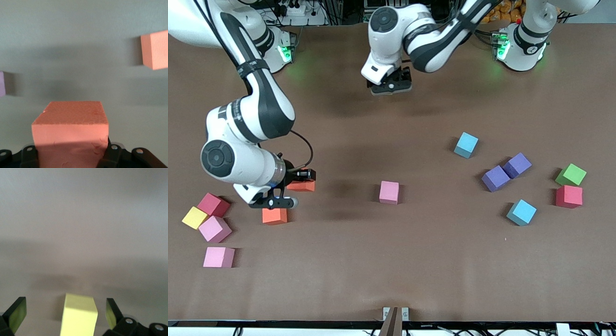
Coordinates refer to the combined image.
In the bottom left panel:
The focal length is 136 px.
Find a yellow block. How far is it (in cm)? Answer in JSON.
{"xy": [78, 315], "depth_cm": 24.3}
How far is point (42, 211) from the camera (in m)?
0.262
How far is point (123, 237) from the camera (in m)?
0.273
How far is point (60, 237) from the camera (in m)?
0.274
